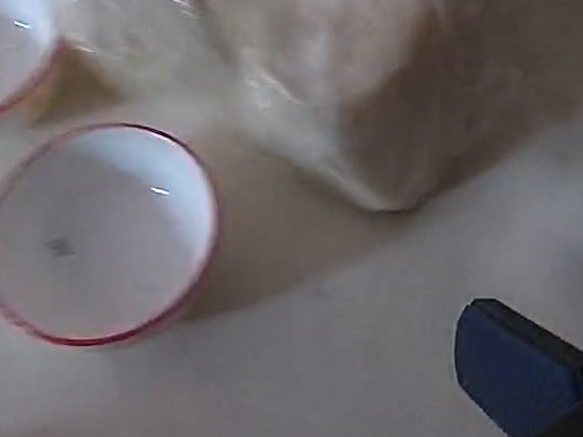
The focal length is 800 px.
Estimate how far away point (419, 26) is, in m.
0.260
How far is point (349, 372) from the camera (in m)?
0.274
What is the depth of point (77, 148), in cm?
31.9
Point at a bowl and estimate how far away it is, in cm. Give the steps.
Location: (102, 230)
Endpoints: (99, 126), (99, 345)
Apparent size = 345 - 126 = 219 px
Actual size: about 8.7 cm
Depth = focal length * actual size / apparent size = 800 * 8.7 / 219 = 31.8 cm
